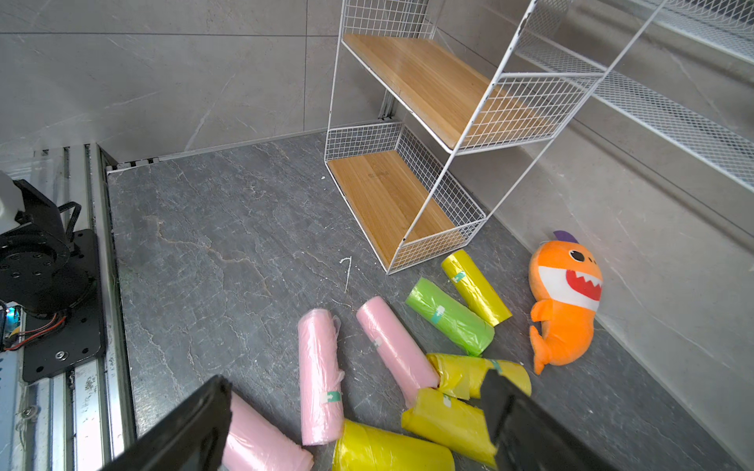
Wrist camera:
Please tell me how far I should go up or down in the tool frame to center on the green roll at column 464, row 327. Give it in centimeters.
20.5 centimeters down
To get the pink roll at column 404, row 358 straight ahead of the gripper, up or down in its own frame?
down
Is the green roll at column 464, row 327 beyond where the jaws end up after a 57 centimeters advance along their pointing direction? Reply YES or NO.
NO
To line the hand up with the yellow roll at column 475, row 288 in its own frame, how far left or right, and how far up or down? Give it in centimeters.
18.6 centimeters right; 18.5 centimeters down
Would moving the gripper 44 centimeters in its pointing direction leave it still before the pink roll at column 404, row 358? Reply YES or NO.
NO
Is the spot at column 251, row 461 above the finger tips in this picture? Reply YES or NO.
NO
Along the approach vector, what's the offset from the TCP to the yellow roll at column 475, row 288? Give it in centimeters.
30.1 centimeters
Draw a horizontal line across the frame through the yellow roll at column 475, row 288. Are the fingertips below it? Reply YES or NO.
YES
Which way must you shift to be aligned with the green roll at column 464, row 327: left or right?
right
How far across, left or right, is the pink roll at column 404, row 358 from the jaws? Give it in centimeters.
5.3 centimeters right
